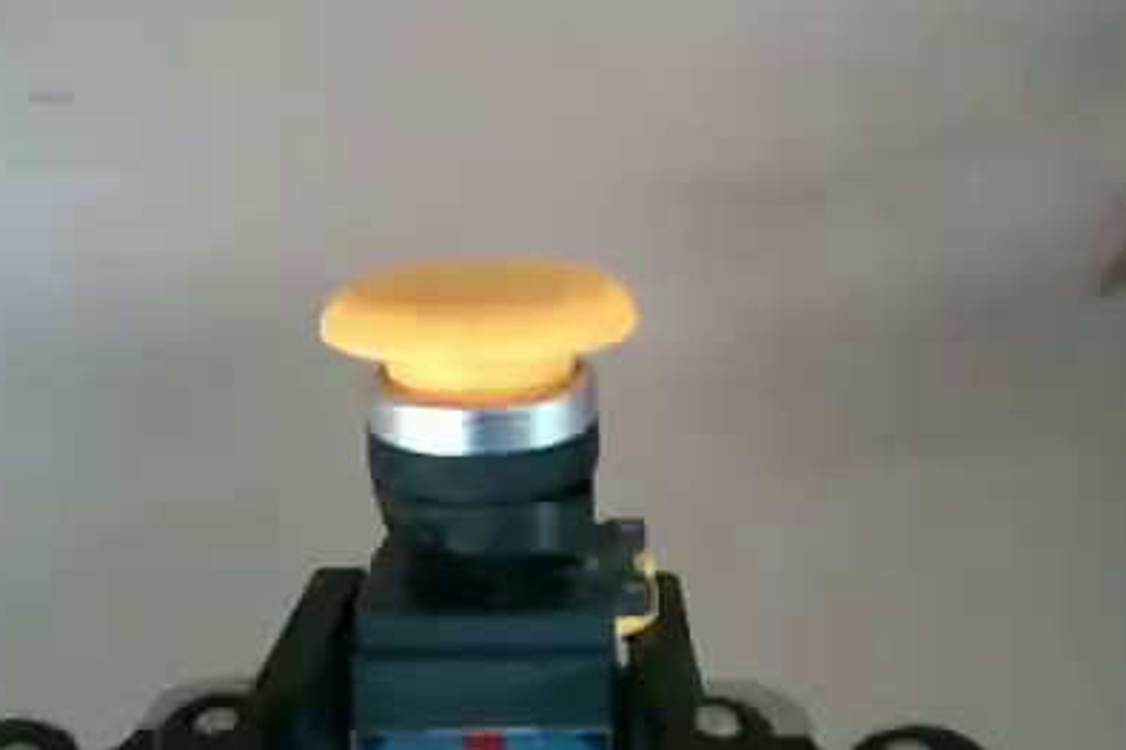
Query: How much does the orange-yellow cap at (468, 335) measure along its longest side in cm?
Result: 3.7
